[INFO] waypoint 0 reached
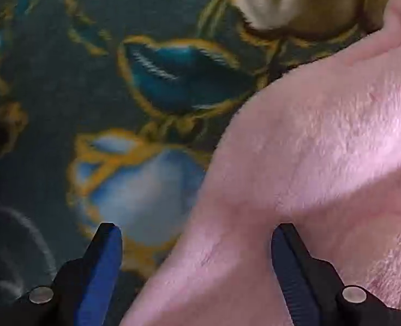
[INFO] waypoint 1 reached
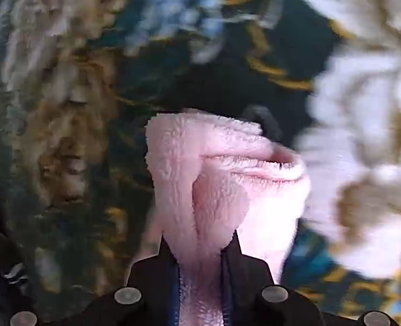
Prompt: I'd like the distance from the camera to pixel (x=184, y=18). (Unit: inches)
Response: 9.8

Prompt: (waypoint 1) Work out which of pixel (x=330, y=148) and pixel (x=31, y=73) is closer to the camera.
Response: pixel (x=330, y=148)

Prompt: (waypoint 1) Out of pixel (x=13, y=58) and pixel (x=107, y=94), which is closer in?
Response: pixel (x=107, y=94)

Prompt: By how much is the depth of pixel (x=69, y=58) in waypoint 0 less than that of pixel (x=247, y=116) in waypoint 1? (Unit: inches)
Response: 2.3

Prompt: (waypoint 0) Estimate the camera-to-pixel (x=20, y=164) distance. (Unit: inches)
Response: 6.4

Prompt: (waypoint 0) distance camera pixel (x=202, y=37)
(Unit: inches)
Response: 5.3

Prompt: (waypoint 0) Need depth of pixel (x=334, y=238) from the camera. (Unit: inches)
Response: 4.1

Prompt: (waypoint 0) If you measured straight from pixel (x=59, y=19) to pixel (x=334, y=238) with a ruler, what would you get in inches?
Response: 6.4

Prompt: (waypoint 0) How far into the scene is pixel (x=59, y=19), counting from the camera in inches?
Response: 6.1

